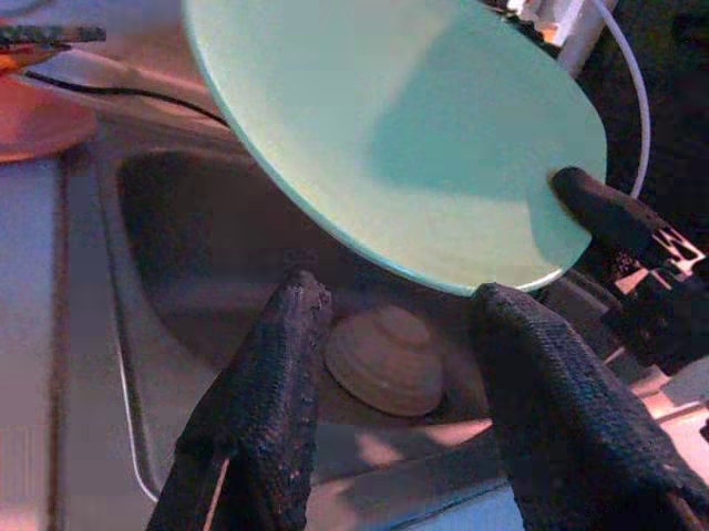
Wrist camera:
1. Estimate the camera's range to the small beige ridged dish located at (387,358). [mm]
The small beige ridged dish located at (387,358) sits about 510 millimetres away.
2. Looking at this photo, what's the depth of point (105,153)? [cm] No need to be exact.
It's about 34 centimetres away.
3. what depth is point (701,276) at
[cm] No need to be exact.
Somewhere near 19 centimetres.
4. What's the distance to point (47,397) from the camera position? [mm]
Looks like 146 millimetres.
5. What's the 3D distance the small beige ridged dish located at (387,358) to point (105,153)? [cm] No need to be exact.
Just about 34 centimetres.
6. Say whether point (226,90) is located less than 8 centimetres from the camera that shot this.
no
